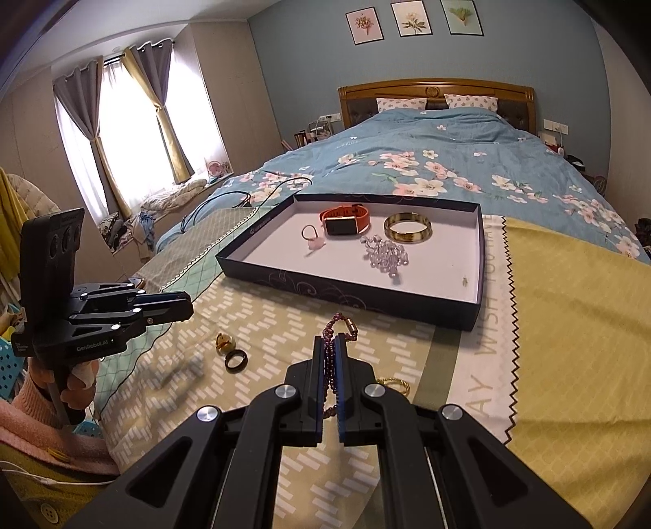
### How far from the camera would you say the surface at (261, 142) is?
247.5 centimeters or so.

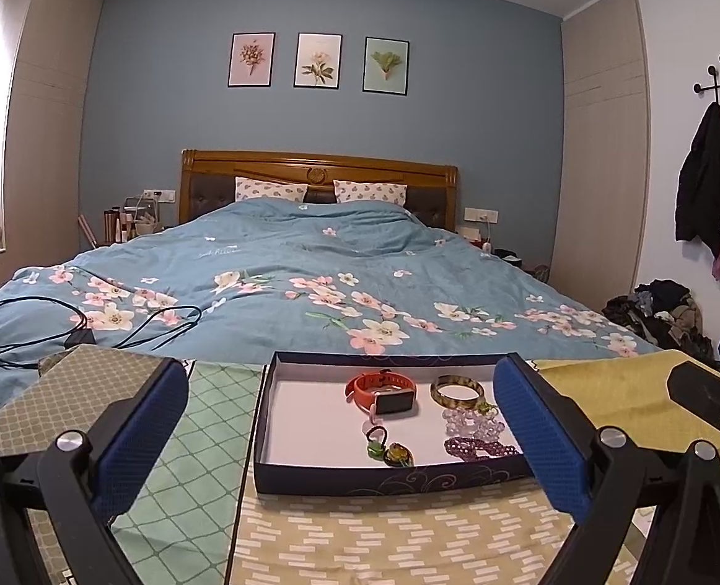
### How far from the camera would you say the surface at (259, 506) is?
23.8 centimeters or so.

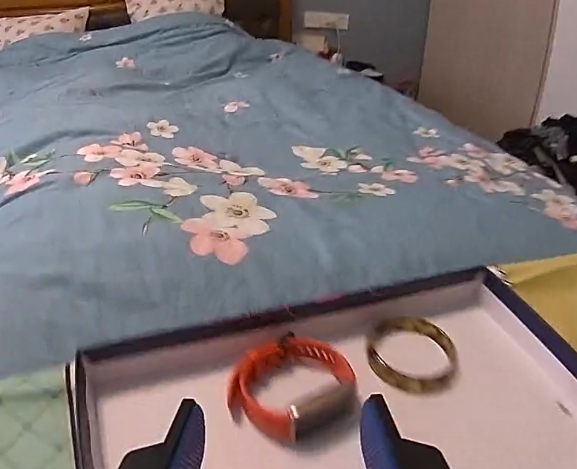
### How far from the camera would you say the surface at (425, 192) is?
72.2 centimeters or so.

